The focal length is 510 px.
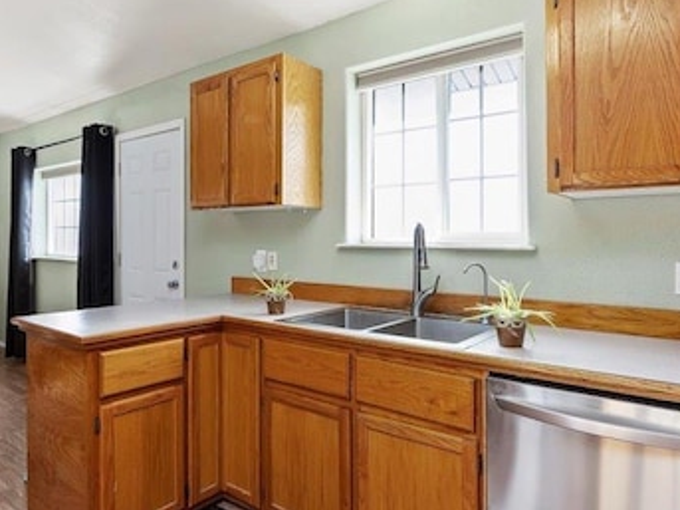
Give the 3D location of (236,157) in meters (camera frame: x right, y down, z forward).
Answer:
(-0.58, -0.54, 2.74)

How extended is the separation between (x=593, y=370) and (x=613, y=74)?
935 mm

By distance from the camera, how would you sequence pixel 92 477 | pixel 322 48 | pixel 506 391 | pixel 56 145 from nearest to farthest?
pixel 506 391, pixel 92 477, pixel 322 48, pixel 56 145

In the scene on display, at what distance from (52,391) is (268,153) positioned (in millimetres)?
1468

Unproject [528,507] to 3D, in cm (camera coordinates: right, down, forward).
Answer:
(54, 72, 152)

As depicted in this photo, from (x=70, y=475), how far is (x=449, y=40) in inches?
96.2

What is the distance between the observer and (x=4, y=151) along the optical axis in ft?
17.9

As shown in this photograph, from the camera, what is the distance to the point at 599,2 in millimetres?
1652

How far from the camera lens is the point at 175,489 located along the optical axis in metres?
2.16

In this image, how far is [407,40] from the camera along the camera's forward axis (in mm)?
2465

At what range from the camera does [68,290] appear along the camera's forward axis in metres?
4.68

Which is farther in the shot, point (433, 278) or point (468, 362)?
point (433, 278)

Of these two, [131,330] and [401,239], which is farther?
[401,239]

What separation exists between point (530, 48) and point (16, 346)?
527cm

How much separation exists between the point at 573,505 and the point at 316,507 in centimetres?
98

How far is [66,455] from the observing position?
1.95 metres

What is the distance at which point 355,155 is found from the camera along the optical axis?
271cm

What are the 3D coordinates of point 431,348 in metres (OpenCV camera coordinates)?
(0.29, 0.30, 1.68)

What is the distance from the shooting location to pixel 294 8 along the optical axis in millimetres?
2647

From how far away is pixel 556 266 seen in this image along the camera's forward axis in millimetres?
2085

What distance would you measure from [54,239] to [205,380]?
377 cm

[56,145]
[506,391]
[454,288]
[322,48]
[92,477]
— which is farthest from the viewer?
[56,145]

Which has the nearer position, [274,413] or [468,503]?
[468,503]
